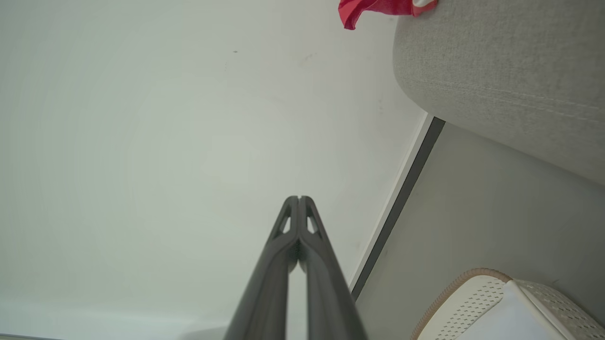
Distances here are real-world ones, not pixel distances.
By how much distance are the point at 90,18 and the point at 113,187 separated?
0.42 m

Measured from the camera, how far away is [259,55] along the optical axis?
1.769 feet

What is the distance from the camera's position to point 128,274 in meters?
0.81

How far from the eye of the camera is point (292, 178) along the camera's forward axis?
703mm

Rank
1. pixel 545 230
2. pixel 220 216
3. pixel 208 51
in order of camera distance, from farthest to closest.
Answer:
pixel 220 216
pixel 208 51
pixel 545 230

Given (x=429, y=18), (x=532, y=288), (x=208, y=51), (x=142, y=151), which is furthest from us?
(x=142, y=151)

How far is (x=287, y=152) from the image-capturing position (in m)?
0.66

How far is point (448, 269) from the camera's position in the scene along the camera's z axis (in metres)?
0.58

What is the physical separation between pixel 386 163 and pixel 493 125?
493 mm

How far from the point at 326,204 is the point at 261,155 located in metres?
0.27

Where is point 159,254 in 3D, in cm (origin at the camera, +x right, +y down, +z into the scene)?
(-49.5, 23.0, 78.5)

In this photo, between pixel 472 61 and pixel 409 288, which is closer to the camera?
pixel 472 61

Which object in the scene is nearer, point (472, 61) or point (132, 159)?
point (472, 61)

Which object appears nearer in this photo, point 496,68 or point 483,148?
point 496,68

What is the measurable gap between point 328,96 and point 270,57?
0.558ft

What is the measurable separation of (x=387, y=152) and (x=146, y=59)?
0.67 m

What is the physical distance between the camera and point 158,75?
1.754 feet

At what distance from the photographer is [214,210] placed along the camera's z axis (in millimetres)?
730

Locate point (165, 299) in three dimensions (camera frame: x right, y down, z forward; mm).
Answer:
(-542, 442, 896)

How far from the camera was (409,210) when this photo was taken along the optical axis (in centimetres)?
76.4

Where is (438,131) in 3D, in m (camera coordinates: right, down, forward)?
(0.399, -0.167, 0.668)

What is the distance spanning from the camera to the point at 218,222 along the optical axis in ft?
2.47

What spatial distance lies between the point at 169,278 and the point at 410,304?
0.84 metres
